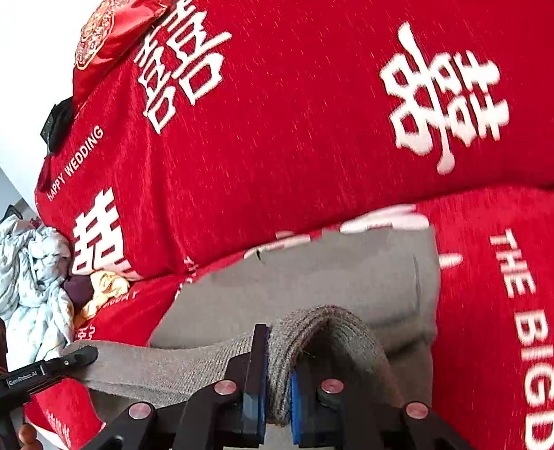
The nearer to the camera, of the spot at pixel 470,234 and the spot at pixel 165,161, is the spot at pixel 470,234.
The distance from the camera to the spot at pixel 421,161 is 34.5 centimeters.
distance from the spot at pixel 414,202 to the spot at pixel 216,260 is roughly 41.5 centimeters
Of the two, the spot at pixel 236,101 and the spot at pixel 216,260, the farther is the spot at pixel 216,260.
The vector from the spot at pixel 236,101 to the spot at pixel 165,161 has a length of 19.9 centimeters.
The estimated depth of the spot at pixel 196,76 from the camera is 42.1 centimeters.
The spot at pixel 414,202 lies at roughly 40.3 centimeters from the camera.
